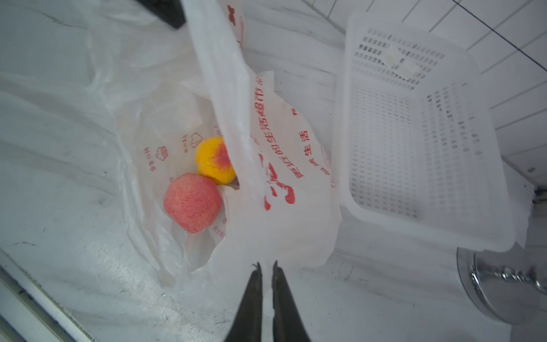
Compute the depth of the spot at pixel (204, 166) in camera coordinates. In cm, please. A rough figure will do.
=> 24 centimeters
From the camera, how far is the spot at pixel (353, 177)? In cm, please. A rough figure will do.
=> 36 centimeters
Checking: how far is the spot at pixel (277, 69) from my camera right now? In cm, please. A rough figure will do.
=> 40 centimeters
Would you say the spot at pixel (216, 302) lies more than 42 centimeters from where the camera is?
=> no
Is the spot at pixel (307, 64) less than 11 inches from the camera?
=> no
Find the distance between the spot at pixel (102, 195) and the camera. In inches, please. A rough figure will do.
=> 11 inches
